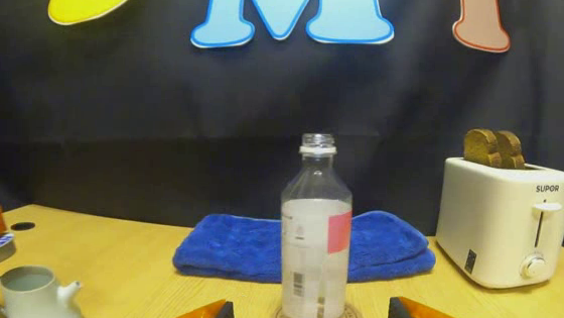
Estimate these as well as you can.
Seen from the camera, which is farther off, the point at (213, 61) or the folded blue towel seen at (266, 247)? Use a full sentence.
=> Ranking the point at (213, 61) and the folded blue towel seen at (266, 247) by depth, the farther comes out as the point at (213, 61).
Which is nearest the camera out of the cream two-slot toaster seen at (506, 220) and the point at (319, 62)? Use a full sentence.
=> When the cream two-slot toaster seen at (506, 220) and the point at (319, 62) are compared by distance to the camera, the closer is the cream two-slot toaster seen at (506, 220).
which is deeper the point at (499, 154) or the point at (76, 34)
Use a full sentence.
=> Comparing the point at (76, 34) and the point at (499, 154), the more distant object is the point at (76, 34).
